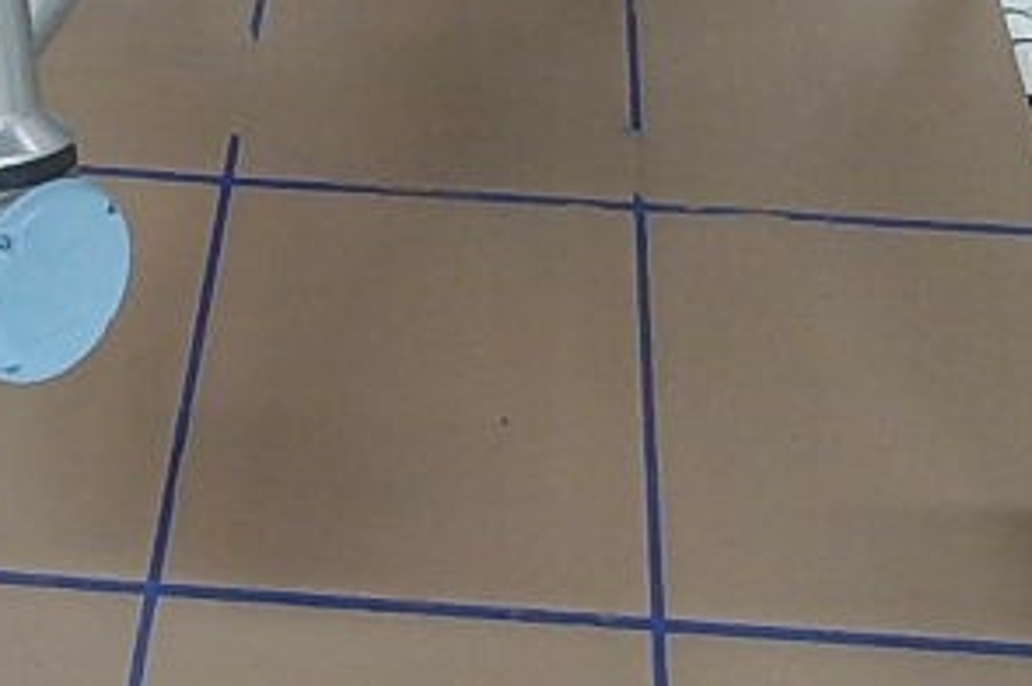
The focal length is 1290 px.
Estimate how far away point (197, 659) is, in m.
0.989
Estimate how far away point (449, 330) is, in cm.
115.7
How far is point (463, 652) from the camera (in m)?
0.994
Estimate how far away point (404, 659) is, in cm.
99.2
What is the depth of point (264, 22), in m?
1.377
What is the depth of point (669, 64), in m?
1.344
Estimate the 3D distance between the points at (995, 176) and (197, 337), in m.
0.782
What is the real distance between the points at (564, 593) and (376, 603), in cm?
14.9
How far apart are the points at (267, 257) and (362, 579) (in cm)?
32.1
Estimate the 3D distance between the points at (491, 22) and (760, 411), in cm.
50.6
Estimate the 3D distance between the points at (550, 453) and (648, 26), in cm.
51.4
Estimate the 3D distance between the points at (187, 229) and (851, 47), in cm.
71.3
